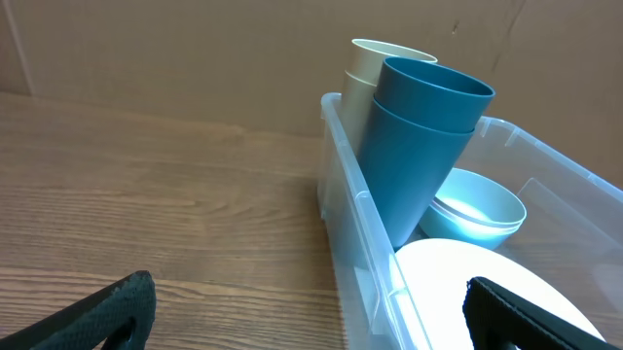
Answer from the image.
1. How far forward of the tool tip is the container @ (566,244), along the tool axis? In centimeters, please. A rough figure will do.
20 cm
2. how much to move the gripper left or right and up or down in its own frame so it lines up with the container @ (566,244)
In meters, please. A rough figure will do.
right 0.28 m; down 0.14 m
